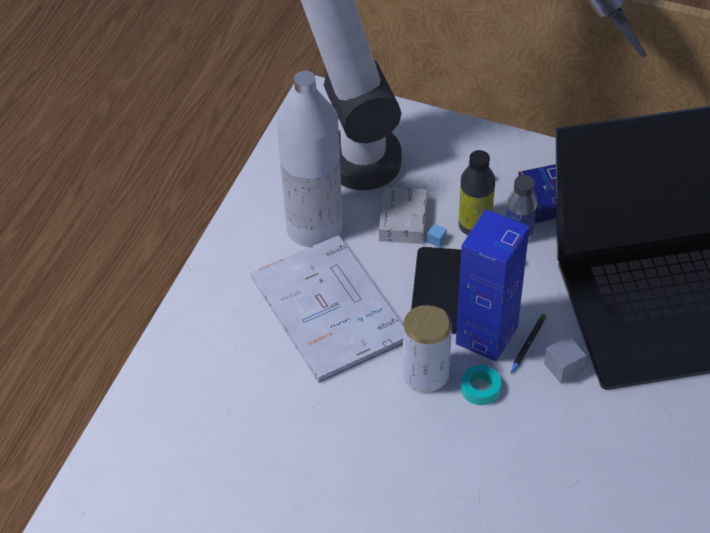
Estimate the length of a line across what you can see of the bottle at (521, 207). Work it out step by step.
Real span ≈ 4.3 cm
Edge pixels: (506, 206), (536, 209)
Span in pixels = √((536 − 506)² + (209 − 206)²) = 30 px
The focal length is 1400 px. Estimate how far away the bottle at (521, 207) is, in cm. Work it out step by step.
Depth = focal length × real span ÷ span in pixels = 1400 × 4.3 ÷ 30 = 200.7 cm
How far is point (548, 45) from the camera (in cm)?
246.0
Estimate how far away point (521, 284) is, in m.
1.97
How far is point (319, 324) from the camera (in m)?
2.04
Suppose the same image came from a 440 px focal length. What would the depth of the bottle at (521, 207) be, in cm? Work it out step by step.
Depth = focal length × real span ÷ span in pixels = 440 × 4.3 ÷ 30 = 63.1 cm
